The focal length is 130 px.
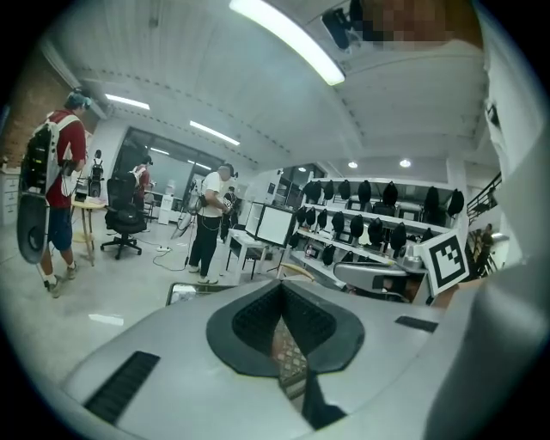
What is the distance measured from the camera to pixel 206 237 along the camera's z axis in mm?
1544

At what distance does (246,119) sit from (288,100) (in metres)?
1.084

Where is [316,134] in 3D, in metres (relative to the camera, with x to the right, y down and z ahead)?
(0.745, -1.609, 2.171)

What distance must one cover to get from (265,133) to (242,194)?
2221mm

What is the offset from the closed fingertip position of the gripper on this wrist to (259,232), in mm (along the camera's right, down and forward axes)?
(-226, 110, 1409)

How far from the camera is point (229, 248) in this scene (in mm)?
1966

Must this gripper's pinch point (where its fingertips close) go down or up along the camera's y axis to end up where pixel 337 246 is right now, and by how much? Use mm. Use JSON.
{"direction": "down", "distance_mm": 277}

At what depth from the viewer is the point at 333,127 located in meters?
1.842

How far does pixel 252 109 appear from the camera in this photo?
1927 mm

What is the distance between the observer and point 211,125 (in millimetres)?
2626

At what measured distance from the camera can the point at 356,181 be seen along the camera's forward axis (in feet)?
4.692

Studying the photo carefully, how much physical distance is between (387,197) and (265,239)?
55.58 inches

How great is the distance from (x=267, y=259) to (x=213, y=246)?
1.636m

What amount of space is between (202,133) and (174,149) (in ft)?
3.556

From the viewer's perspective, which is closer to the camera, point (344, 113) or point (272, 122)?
point (344, 113)

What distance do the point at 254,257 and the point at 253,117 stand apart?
2608 millimetres

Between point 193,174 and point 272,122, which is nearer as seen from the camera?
point 272,122

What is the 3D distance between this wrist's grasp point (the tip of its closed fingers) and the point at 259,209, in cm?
164.1

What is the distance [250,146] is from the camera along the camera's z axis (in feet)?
11.112

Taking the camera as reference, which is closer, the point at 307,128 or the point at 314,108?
the point at 314,108

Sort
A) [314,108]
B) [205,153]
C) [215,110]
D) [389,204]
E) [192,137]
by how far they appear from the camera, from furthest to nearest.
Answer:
[205,153]
[192,137]
[215,110]
[314,108]
[389,204]

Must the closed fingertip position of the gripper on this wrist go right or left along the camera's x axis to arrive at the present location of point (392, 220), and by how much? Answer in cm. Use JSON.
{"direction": "right", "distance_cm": 113.5}

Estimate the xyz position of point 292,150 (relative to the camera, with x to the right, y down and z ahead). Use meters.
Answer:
(0.381, -1.721, 3.057)

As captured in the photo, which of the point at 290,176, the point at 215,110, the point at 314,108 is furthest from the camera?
the point at 290,176

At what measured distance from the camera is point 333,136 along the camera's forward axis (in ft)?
6.728

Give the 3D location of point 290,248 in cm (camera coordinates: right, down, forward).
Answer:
(19.1, 46.2, 194.9)

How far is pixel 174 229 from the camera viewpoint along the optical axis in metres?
2.951
